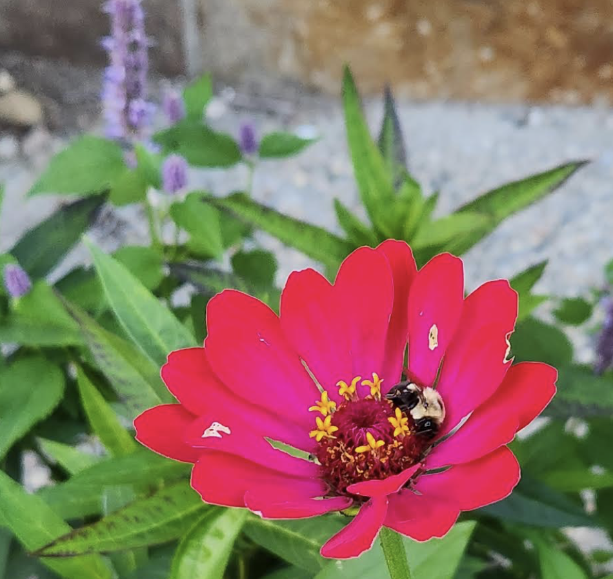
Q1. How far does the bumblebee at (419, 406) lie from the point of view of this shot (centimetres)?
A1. Estimated at 22.3 cm.

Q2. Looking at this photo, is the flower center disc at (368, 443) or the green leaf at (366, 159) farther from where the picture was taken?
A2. That's the green leaf.

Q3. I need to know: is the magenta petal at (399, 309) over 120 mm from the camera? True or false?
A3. true

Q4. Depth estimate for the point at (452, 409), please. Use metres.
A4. The depth is 0.221 m.

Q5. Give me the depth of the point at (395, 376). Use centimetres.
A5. That's 24.1 cm.

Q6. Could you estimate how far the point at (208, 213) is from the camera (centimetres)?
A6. That's 29.7 cm.

